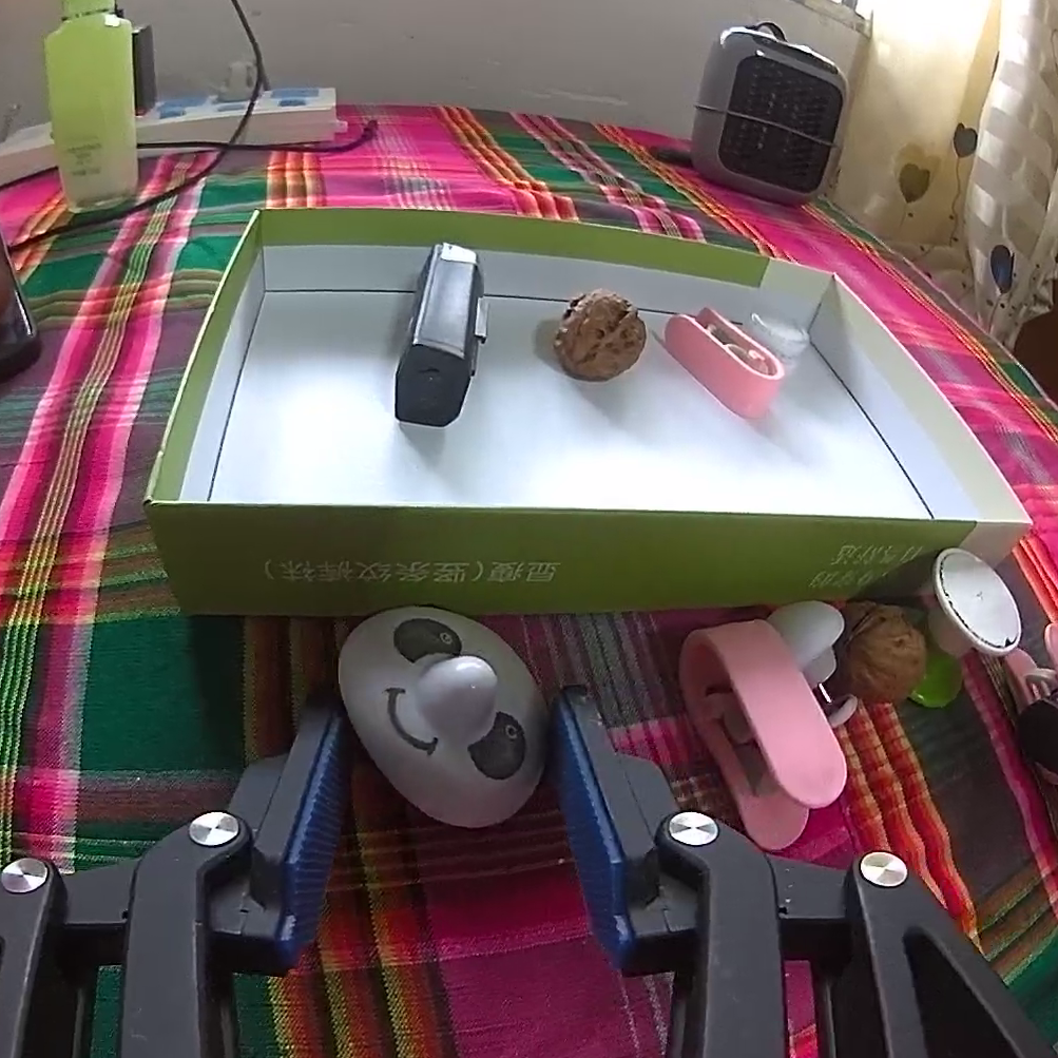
What's the actual width across the black gadget?
About 2.0 centimetres

depth of the walnut
About 19.1 centimetres

In three-dimensional space, how far apart are the walnut at [601, 332] and the pink clip at [726, 362]?
About 4.9 centimetres

